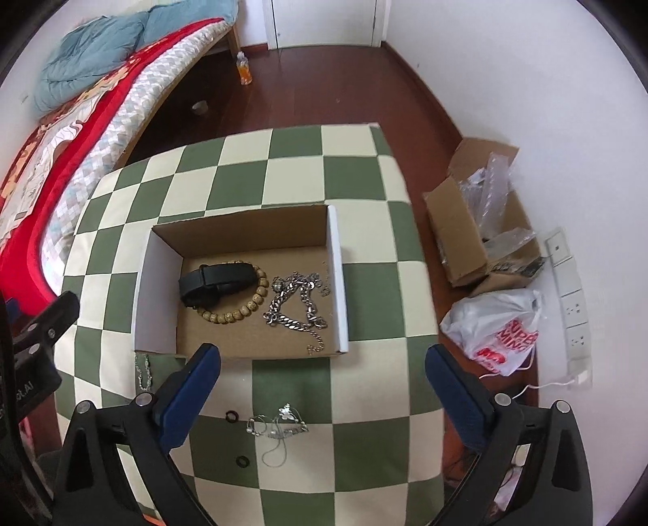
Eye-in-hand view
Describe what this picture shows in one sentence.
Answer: Two dark gripper arms reach over a checked table holding a shallow box with a black strap, a beaded bracelet and a silver chain, with more small jewellery lying nearby, a bed to the left and a cardboard box and a white plastic bag on the right.
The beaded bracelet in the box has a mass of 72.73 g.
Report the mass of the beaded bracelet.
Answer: The beaded bracelet has a mass of 72.73 g.
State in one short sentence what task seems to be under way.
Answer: Jewellery and small accessories seem to be being sorted into a box.
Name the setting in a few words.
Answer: A bedroom with a dark reddish floor
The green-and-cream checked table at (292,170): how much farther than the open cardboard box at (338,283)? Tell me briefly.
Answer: Estimated 12.9cm.
